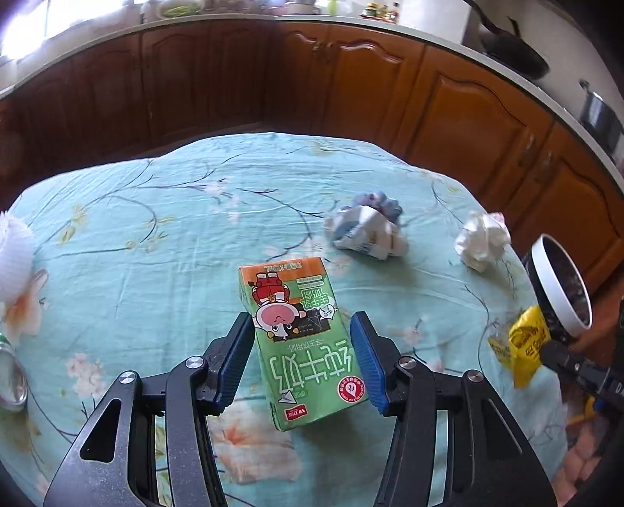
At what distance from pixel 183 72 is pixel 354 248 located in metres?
1.28

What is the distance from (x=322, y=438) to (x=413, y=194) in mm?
288

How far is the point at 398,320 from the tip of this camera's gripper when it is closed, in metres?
0.09

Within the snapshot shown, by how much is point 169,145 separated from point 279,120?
0.65m

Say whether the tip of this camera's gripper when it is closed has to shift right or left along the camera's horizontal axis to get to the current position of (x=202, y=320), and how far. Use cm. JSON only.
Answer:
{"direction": "left", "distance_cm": 6.4}

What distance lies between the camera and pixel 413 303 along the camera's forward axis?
179 millimetres

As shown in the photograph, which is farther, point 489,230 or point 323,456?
point 489,230

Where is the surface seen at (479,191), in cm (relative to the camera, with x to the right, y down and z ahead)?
(56.9, -20.5, 58.9)

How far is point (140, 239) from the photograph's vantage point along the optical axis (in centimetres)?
17.9

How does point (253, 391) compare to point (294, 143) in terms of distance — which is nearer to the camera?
point (253, 391)

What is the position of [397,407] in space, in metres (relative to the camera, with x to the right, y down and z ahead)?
(0.031, 0.049, 0.062)

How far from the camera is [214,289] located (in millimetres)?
163

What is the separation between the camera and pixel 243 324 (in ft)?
0.34

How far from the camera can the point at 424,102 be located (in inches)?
23.39

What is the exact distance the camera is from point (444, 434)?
11.0cm

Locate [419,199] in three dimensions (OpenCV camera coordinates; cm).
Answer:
(15.4, -7.3, 27.7)

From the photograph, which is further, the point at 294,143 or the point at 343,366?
the point at 294,143

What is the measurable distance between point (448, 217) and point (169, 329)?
1.047ft

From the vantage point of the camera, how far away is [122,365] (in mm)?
115

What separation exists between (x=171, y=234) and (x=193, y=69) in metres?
1.22

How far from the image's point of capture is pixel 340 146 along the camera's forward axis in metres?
0.46

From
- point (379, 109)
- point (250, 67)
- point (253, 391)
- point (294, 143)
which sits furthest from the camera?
point (250, 67)

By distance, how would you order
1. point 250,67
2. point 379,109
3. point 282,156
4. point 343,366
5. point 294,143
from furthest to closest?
point 250,67, point 379,109, point 294,143, point 282,156, point 343,366

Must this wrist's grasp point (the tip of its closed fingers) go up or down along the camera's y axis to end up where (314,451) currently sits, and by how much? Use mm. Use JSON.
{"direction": "down", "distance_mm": 78}

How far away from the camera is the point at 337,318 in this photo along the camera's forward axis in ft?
0.39

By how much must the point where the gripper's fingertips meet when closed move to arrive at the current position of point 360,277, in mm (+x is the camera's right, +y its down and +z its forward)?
(49, -18, 59)

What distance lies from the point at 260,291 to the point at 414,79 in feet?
2.79
